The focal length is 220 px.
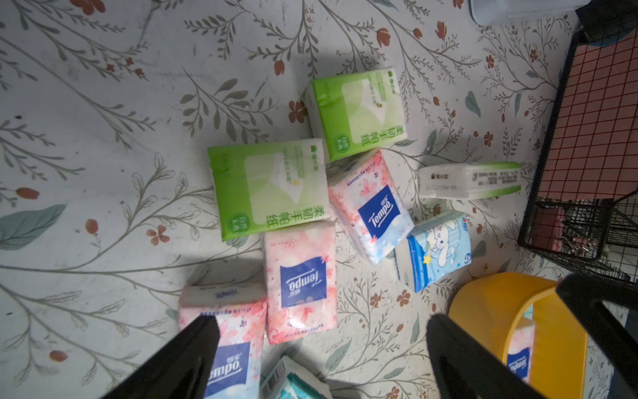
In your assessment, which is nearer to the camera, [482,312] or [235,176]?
[235,176]

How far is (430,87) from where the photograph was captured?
0.223 meters

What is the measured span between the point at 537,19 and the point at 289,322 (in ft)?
1.440

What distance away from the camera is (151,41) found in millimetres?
135

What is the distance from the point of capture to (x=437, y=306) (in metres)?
0.251

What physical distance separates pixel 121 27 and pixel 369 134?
16.4 cm

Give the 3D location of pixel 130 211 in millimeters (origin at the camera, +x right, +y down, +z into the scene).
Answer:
(-116, 7, 137)

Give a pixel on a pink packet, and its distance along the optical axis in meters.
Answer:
(299, 281), 0.151 meters

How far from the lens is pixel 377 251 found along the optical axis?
0.583ft

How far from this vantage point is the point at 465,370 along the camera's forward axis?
0.072m

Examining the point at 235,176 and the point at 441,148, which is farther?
the point at 441,148

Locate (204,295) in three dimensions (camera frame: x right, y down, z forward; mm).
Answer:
(-72, 56, 141)

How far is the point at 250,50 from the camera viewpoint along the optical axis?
157mm

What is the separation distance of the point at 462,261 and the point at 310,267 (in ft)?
0.521

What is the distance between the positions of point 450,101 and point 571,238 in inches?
10.52

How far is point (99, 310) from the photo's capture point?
13.5cm

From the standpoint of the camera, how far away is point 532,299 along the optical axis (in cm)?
20.4

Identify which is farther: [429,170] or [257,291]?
[429,170]
